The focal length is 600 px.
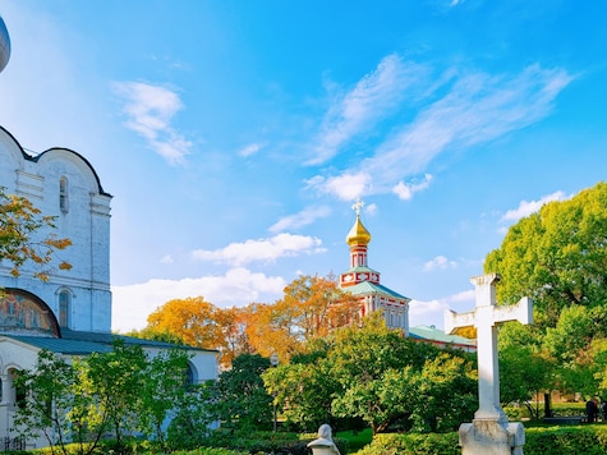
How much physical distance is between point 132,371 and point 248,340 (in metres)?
28.9

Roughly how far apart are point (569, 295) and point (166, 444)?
23486 mm

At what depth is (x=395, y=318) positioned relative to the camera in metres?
59.3

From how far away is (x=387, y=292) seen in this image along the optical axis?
58349 millimetres

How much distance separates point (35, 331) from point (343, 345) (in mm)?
13297

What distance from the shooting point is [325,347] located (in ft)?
83.6

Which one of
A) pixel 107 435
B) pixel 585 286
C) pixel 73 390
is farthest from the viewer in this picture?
pixel 585 286

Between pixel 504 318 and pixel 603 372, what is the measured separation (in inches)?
598

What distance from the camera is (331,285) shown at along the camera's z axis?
40.7 meters

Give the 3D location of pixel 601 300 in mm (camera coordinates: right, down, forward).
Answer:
(14170, 3521, 29379)

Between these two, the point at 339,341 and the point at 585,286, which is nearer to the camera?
the point at 339,341

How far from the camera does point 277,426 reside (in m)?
26.5

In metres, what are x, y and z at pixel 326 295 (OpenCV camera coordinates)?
(1.50, 4.53, 39.91)

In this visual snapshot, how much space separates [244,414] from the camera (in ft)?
72.9

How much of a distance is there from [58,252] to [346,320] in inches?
763

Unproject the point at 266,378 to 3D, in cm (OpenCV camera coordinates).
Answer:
(-141, 573, 2264)

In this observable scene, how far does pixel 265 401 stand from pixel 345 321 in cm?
1712

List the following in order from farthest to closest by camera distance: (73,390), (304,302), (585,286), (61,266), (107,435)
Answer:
(304,302) → (585,286) → (107,435) → (73,390) → (61,266)

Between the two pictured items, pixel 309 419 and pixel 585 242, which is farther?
pixel 585 242

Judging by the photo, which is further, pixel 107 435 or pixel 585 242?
pixel 585 242

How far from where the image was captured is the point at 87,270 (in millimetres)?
31059

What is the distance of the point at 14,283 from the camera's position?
2697 cm

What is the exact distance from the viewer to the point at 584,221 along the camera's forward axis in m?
30.1
